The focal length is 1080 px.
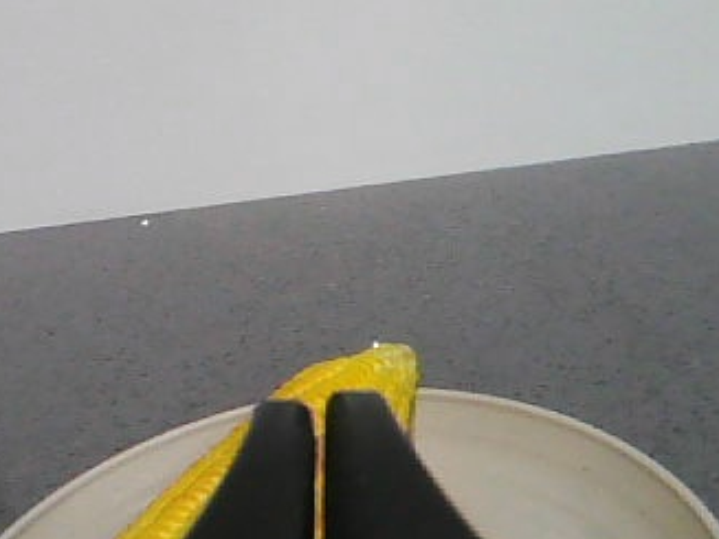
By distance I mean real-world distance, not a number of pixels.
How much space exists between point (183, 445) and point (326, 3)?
0.35 m

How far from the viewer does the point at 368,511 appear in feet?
0.30

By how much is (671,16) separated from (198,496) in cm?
46.1

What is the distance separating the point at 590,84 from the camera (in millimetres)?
640

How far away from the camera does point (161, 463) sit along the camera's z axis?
34.0 centimetres

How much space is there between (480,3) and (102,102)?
0.763 ft

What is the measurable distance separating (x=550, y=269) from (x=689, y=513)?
226 mm

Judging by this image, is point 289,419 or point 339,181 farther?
point 339,181

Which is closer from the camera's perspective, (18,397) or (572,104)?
(18,397)

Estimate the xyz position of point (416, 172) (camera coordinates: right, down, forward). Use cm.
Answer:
(3.4, -5.9, 65.6)

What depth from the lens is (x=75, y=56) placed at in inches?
24.86

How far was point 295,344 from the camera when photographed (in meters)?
0.46

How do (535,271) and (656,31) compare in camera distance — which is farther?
(656,31)

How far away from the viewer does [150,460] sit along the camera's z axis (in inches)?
13.35

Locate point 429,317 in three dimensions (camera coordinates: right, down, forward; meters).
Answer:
(0.030, 0.021, 0.469)

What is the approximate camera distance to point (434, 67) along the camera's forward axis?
636 millimetres

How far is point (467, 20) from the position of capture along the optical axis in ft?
2.06

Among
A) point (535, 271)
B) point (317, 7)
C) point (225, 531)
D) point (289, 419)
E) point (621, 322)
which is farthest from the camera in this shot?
point (317, 7)

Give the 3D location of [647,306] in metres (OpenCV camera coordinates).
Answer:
(0.118, 0.015, 0.456)

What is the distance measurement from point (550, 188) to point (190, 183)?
217 mm

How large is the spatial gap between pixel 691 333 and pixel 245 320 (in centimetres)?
19.0

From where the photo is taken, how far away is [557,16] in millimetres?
626

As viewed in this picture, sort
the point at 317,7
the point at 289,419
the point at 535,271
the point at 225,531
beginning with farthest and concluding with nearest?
the point at 317,7, the point at 535,271, the point at 289,419, the point at 225,531
